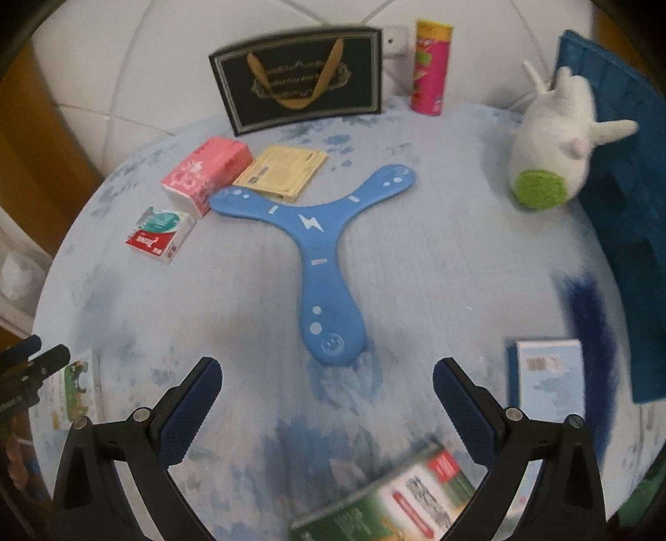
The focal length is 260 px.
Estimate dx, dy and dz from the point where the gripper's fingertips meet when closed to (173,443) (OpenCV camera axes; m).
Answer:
(-0.051, 0.015, -0.069)

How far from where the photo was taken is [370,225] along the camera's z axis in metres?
0.27

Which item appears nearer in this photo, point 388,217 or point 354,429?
point 354,429

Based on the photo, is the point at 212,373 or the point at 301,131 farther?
the point at 301,131

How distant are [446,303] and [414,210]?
0.12 m

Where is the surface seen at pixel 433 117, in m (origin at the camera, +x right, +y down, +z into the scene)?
(0.206, -0.322, 0.391)

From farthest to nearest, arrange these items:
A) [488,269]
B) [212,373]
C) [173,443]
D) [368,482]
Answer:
[488,269] > [368,482] > [212,373] > [173,443]

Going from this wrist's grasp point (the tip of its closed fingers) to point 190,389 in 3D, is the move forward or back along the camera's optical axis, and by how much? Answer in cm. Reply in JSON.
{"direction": "back", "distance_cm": 5.0}

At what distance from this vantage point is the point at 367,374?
8.01 inches

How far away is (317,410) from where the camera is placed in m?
0.19

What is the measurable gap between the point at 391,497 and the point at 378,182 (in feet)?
1.05

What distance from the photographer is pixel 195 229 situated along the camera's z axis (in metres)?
0.30

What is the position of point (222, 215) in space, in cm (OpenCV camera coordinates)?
(-13.5, -8.8, 30.3)

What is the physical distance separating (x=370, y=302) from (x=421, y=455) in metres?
0.14

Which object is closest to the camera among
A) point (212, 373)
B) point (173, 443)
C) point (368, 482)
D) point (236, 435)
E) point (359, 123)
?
point (173, 443)

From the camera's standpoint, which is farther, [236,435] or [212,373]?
[236,435]

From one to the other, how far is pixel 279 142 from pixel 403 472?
1.493 feet

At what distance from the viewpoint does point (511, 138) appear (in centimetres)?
36.0

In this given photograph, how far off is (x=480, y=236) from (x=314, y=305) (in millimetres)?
205

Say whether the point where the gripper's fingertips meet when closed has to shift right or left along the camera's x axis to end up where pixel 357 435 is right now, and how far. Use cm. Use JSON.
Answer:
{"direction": "right", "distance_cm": 2.3}

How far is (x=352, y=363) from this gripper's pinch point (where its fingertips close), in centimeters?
8.8

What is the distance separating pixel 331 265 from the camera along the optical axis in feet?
0.79

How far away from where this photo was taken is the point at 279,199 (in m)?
0.30

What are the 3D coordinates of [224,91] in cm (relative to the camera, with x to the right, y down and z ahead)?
(-17.3, -32.2, 31.7)

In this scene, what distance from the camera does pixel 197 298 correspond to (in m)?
0.25

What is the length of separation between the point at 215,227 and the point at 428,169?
29.5 cm

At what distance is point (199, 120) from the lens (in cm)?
46.9
